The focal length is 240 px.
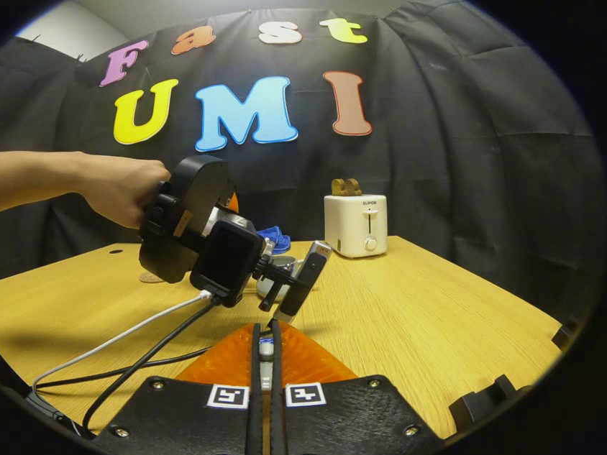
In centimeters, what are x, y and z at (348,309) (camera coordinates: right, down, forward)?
(7.1, 13.8, 32.3)

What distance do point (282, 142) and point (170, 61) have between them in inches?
26.62

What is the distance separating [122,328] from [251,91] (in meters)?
0.847

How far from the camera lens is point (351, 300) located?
1.147 feet

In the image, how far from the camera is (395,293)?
35.7cm

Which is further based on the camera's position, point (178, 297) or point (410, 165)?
point (410, 165)

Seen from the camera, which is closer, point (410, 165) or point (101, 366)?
point (101, 366)

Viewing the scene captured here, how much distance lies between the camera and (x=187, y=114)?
651 mm

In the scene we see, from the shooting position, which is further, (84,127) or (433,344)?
(84,127)

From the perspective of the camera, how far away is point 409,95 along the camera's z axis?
69.6 cm

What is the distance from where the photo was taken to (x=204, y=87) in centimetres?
64.2

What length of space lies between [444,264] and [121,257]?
0.923 meters

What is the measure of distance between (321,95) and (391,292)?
73.6 cm

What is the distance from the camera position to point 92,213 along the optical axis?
625 mm

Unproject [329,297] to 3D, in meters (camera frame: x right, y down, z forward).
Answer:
(0.046, 0.131, 0.368)

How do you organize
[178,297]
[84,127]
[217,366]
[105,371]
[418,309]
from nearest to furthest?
[217,366] < [105,371] < [418,309] < [178,297] < [84,127]

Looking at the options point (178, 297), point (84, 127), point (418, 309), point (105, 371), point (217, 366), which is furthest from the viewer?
point (84, 127)

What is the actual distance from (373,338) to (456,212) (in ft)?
2.110

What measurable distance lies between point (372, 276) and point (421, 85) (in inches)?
32.80

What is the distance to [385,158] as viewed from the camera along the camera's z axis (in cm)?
76.2

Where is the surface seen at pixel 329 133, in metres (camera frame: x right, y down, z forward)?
(0.100, -0.360, 0.724)

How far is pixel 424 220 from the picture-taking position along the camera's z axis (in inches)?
29.87

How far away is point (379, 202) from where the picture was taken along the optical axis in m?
0.531
